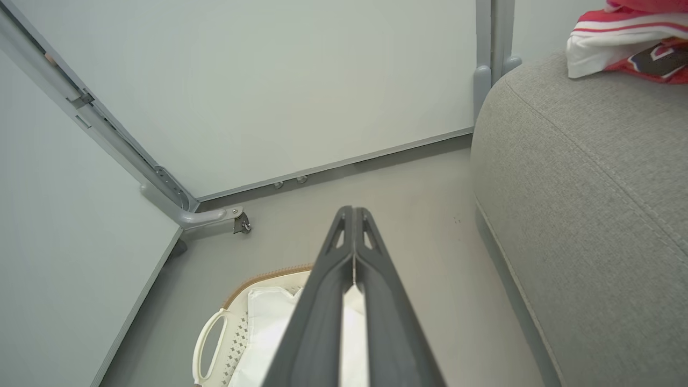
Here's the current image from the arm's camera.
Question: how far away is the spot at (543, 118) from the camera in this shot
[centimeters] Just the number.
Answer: 29.0

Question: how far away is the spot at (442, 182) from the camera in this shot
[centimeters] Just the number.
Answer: 74.4

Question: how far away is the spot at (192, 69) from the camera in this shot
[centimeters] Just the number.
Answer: 65.1

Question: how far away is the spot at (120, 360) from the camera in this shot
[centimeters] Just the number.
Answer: 67.4

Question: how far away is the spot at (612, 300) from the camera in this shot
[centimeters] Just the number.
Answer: 19.7

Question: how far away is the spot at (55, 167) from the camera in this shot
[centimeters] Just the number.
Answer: 55.7

